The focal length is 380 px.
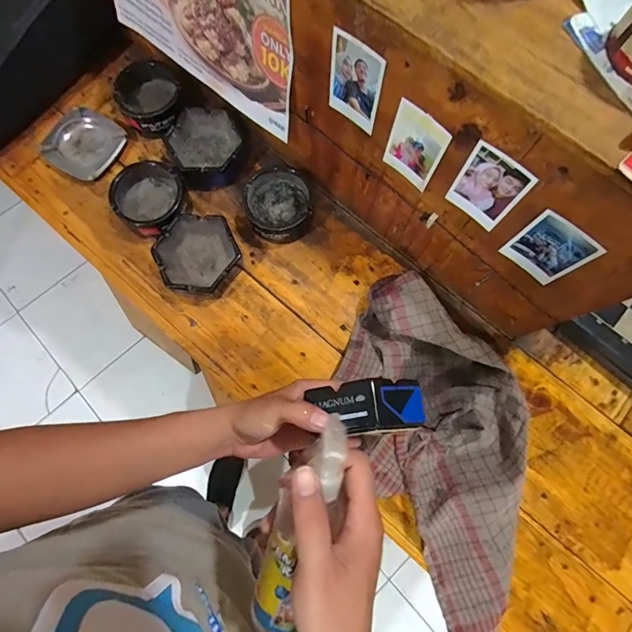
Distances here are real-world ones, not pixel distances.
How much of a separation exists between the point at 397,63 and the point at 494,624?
593mm

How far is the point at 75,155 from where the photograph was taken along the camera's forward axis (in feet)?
1.983

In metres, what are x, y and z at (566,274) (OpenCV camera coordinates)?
(0.247, -0.041, 0.376)

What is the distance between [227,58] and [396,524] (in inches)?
24.77

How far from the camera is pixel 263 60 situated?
0.441 m

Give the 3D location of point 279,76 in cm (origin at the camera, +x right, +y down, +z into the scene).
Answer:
(-4.3, -28.0, 44.6)

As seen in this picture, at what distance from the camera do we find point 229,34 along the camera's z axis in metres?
0.451

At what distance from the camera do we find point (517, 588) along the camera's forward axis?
47.2 centimetres

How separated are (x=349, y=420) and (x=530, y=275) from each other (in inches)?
10.12

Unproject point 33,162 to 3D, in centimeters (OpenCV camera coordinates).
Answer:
(-44.4, -24.1, 60.1)

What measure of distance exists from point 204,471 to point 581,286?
127.3cm

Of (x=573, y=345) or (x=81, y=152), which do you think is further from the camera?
(x=81, y=152)

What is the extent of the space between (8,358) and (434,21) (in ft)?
5.757

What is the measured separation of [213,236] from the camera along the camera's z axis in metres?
0.563

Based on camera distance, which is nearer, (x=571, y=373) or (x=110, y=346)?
(x=571, y=373)

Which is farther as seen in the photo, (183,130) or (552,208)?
(183,130)

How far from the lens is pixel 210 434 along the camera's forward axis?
14.65 inches

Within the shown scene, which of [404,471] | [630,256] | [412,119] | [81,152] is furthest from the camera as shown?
[81,152]

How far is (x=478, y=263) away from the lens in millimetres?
468

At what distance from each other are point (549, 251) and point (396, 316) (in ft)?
0.621

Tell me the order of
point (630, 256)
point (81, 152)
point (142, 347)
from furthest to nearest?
1. point (142, 347)
2. point (81, 152)
3. point (630, 256)

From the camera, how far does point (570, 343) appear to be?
54.9cm

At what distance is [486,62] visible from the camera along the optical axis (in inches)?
11.51
